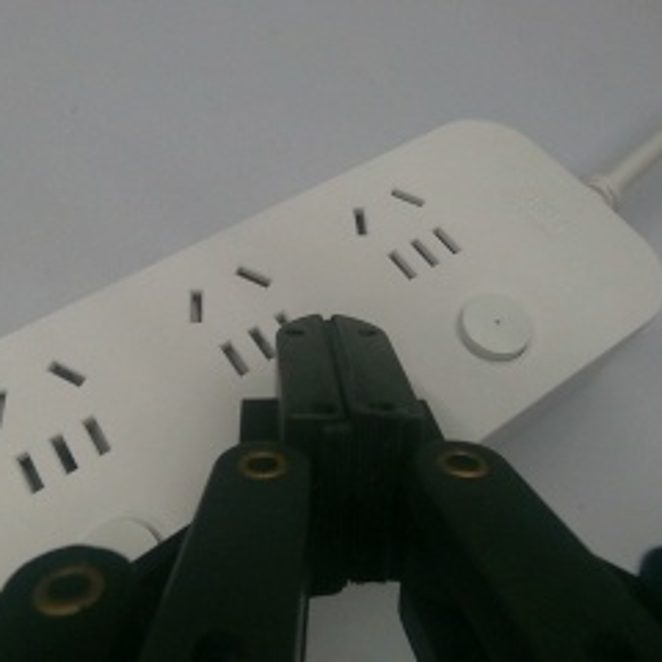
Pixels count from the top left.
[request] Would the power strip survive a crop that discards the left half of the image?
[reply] No.
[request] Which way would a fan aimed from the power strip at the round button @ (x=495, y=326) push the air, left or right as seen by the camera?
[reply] Right.
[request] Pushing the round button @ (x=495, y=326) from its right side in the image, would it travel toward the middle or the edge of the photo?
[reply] The middle.
